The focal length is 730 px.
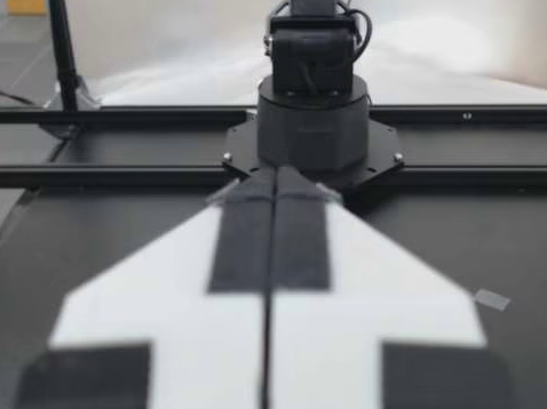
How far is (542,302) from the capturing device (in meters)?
0.62

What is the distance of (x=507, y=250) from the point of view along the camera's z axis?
688mm

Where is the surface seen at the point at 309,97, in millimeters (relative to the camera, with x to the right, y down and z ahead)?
(36, -108, 732)

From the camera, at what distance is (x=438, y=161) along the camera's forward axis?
843 millimetres

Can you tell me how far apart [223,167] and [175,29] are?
28.7cm

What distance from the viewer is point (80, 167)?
0.83 metres

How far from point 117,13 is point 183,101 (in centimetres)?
15.5

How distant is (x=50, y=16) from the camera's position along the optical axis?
3.010 ft

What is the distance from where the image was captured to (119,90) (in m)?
1.04

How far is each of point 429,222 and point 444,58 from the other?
400mm

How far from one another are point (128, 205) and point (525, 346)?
42.7 cm

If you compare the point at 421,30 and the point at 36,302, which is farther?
the point at 421,30

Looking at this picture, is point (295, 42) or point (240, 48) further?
point (240, 48)

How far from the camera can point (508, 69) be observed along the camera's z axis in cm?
103.7

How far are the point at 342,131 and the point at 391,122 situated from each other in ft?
0.74

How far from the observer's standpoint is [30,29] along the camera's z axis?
3.96 m

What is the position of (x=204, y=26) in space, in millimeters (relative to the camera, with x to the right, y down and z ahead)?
(-96, -247, 1008)

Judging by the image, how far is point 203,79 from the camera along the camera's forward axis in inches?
41.16

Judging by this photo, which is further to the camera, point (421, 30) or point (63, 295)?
point (421, 30)

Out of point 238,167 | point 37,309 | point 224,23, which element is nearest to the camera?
point 37,309

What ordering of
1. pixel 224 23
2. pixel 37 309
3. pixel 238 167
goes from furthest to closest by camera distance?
pixel 224 23
pixel 238 167
pixel 37 309

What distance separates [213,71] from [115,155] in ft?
0.74

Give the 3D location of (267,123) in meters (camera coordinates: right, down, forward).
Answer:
(-0.006, -0.083, 0.751)
